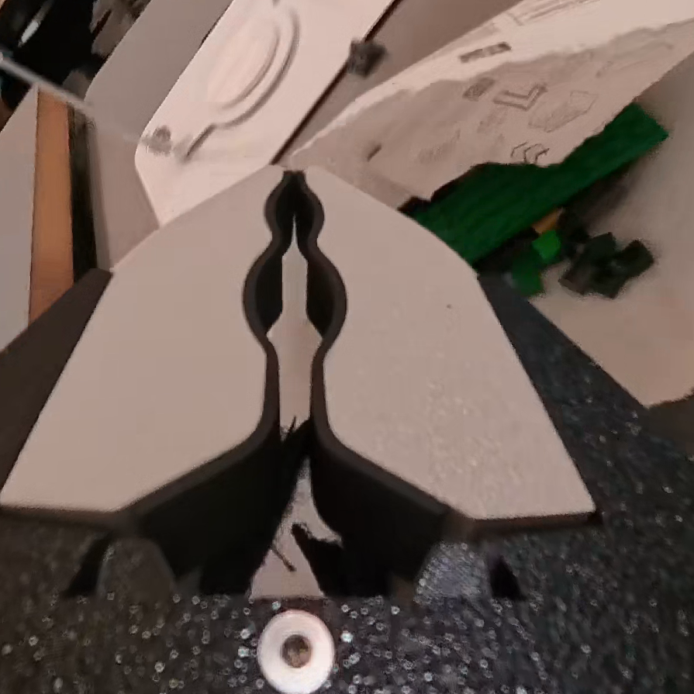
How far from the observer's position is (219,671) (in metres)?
0.054

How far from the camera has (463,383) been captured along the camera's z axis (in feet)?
0.271

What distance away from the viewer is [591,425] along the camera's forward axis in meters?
0.080

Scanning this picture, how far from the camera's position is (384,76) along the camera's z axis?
285 mm

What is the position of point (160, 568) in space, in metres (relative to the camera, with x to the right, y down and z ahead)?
(-0.018, 0.020, 0.063)

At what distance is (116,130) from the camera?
0.498 metres

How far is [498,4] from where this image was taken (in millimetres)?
250

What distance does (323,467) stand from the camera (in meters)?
0.077

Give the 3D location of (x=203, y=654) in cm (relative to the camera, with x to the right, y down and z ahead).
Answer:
(-1.2, 2.3, 5.5)

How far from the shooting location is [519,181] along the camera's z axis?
0.168 meters

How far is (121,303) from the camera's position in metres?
0.088
